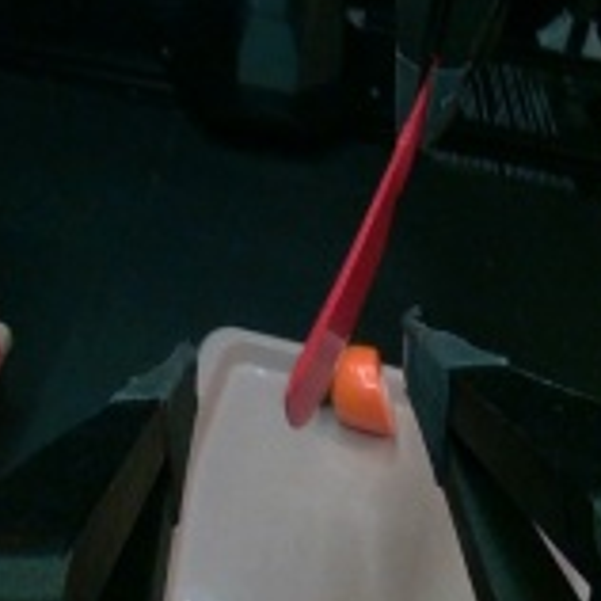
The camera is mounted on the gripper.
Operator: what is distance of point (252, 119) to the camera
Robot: 21.1 in
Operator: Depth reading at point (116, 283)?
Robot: 16.4 in
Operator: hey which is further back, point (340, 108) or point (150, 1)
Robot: point (150, 1)
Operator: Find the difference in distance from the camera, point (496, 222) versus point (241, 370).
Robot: 5.1 in
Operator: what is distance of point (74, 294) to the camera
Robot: 16.0 in
